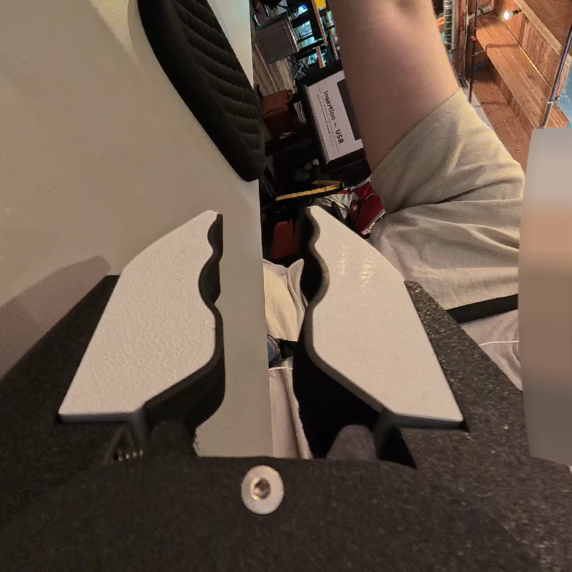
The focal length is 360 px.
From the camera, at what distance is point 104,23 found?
17.2cm

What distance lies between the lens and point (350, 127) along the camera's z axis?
758 mm

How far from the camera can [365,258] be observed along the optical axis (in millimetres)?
103

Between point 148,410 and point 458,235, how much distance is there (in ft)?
1.29

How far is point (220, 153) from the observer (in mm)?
292

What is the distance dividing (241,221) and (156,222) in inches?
4.83

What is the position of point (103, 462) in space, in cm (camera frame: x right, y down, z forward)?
(-2.8, 2.6, 5.8)

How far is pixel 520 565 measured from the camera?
0.164 ft

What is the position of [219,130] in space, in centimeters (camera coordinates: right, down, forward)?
(-5.4, -12.9, 27.2)

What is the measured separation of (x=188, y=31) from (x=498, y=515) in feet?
0.97

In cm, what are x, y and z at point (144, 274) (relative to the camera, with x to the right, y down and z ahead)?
(-3.7, -0.4, 9.2)

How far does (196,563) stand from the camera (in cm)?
4.7

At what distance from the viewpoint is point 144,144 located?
188mm

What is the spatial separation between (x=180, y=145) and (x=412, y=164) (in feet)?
0.90

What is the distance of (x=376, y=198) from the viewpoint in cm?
190.3

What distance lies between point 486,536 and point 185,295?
6.7 cm

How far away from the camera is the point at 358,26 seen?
0.32 m
